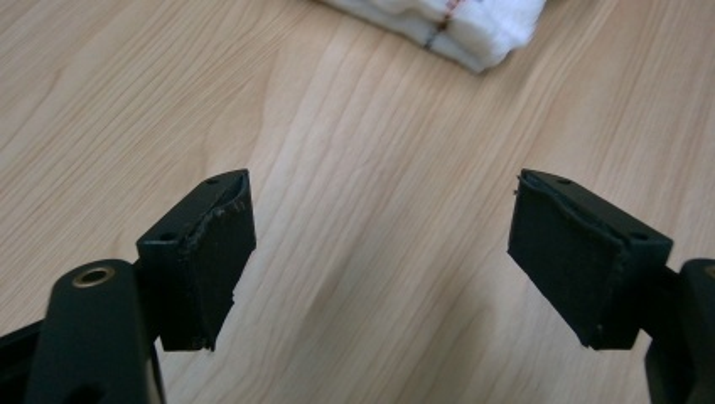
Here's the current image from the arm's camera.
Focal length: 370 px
Q1. Camera distance of the spot at column 439, row 367? Answer in millimeters. No need to be exact.
A1. 113 mm

Q2. Camera distance of the spot at column 216, row 280? Answer in millimeters. No need to be exact.
A2. 79 mm

Q3. Camera distance of the spot at column 370, row 285? Answer in millimeters. No need to be exact.
A3. 126 mm

Q4. Camera distance of the spot at column 32, row 27? Answer in millimeters. No need to be exact.
A4. 198 mm

Q5. Camera distance of the spot at column 334, row 81? Answer in millimeters. No need to be exact.
A5. 165 mm

Q6. Camera distance of the spot at column 675, row 260? Answer in millimeters. No need to be exact.
A6. 120 mm

Q7. Tell me the distance between the camera and the spot at column 393, row 217. Answer in millimeters. No need to be exact.
A7. 135 mm

Q8. Could you work out the distance between the spot at column 439, row 367 and the spot at column 334, row 81? Answer in millimeters. No need to be exact.
A8. 123 mm

